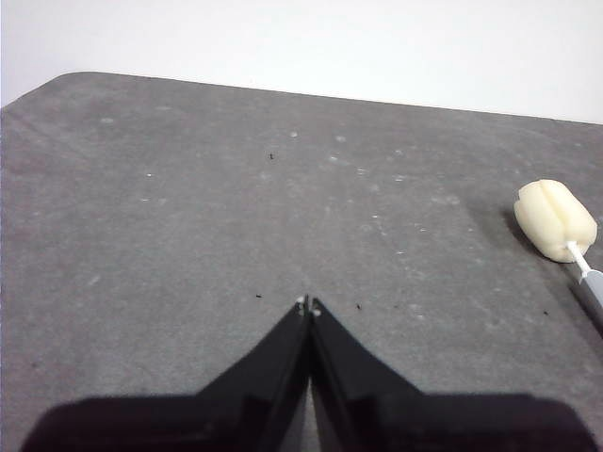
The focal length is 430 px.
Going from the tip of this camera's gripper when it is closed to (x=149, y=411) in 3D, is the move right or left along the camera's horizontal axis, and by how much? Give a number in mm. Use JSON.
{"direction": "left", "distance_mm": 20}

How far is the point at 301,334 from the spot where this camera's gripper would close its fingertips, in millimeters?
26

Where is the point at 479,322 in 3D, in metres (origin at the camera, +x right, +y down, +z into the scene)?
(0.121, 0.068, 0.305)

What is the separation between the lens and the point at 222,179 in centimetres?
44.0

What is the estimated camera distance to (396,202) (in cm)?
44.0

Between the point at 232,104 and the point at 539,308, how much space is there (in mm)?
487

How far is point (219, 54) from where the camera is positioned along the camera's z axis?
0.686 metres

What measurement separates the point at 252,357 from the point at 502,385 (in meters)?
0.223

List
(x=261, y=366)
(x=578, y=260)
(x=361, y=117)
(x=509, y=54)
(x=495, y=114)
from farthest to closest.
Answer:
(x=495, y=114)
(x=509, y=54)
(x=361, y=117)
(x=578, y=260)
(x=261, y=366)

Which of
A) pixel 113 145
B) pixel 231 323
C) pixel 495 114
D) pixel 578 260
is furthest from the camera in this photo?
pixel 495 114

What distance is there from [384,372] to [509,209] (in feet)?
1.383

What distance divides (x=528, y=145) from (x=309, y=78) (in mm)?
353

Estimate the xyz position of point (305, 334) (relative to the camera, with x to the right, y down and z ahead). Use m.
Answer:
(-0.001, 0.028, 0.109)

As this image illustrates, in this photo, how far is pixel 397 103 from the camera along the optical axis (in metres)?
0.737

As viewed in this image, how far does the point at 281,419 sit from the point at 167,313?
0.214 m

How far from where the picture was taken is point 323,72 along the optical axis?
705 millimetres

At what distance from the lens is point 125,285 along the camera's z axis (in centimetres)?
29.6

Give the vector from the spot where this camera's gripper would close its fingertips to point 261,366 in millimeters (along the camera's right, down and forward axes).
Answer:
(-10, 2, -44)

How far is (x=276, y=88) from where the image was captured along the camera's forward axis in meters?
0.717

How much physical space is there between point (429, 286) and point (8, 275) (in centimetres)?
30.0

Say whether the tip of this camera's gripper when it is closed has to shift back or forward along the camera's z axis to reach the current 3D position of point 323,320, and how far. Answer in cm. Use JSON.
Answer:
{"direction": "back", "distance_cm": 1.9}

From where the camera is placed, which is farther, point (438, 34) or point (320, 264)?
point (438, 34)

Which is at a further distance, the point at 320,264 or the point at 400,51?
the point at 400,51

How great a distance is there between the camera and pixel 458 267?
0.358m

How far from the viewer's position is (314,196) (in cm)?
43.1

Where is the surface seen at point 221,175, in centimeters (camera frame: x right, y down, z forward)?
(-9.0, -5.3, 44.5)

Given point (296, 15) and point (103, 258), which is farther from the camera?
point (296, 15)
